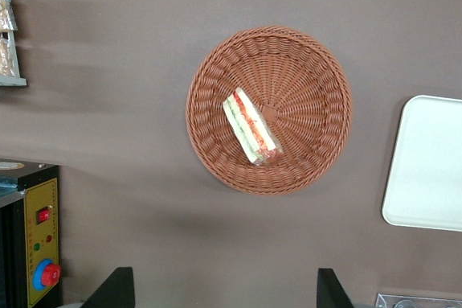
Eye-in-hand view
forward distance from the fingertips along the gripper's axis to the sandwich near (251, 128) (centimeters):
36.7
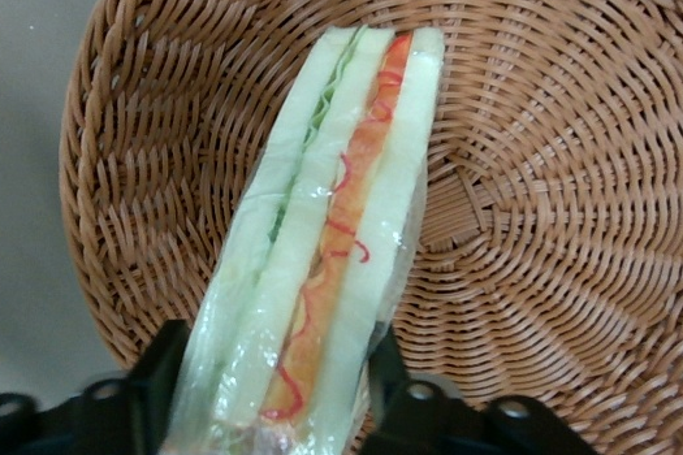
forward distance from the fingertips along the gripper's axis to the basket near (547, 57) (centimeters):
4.5
